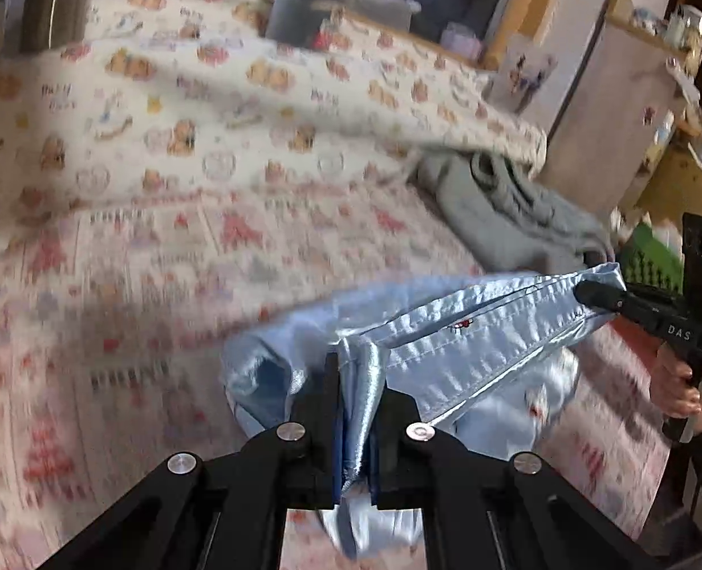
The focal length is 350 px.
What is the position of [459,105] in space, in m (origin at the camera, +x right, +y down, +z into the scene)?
(0.153, -0.249, 0.427)

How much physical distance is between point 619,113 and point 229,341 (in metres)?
0.76

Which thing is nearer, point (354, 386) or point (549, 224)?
point (354, 386)

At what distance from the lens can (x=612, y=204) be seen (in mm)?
542

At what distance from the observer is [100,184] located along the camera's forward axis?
0.826ft

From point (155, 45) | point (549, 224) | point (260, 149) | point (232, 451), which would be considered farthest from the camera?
point (549, 224)

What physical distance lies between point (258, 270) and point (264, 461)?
21.3 cm

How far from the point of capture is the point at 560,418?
0.817 feet

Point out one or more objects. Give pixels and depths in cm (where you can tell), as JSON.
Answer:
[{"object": "printed bedsheet", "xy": [122, 326], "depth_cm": 19.0}, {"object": "bed sheet", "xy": [122, 292], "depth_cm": 20.7}, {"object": "pants", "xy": [470, 343]}]

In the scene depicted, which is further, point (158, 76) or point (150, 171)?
point (150, 171)

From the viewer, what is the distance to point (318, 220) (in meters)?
0.35

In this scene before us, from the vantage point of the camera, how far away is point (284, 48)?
0.956ft

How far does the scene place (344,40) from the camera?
0.39 metres

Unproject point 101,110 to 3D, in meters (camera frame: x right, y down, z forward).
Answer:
(-0.212, -0.146, 0.213)

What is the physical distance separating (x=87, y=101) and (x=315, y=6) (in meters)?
0.24

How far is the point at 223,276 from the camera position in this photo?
0.25m

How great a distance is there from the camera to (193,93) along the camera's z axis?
0.833 feet

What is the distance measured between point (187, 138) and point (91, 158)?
9.6 cm
